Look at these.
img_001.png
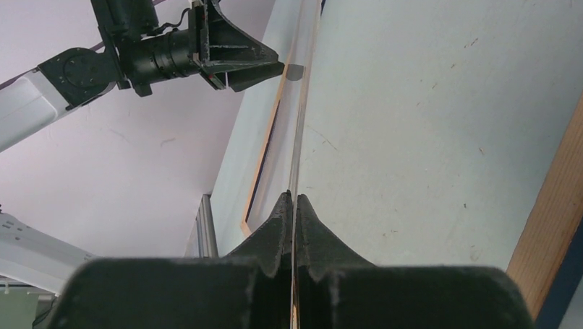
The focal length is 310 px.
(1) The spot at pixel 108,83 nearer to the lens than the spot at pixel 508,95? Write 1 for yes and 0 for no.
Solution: 0
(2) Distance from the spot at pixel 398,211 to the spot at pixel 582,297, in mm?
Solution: 98 millimetres.
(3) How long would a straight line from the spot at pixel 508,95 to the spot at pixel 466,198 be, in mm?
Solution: 55 millimetres.
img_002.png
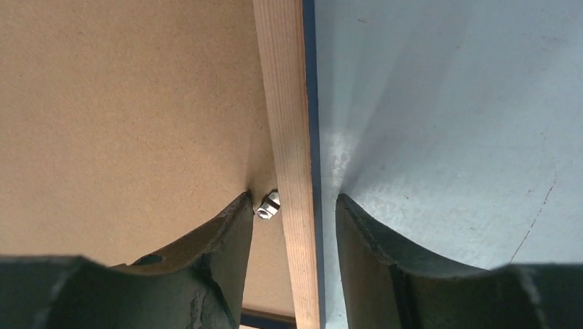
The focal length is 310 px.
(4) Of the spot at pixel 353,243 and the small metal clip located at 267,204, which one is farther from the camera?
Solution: The small metal clip located at 267,204.
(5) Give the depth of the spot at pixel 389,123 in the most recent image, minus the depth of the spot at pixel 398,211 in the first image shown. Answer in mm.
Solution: -80 millimetres.
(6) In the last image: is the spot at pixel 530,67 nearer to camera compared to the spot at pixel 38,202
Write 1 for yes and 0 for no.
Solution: 1
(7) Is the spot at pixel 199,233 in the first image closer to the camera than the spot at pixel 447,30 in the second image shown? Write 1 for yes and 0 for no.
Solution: 0
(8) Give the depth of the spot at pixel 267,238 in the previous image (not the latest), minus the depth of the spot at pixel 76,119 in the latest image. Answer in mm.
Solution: -69 millimetres.
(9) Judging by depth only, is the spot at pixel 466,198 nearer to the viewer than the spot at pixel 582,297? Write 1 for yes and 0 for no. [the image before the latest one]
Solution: 0
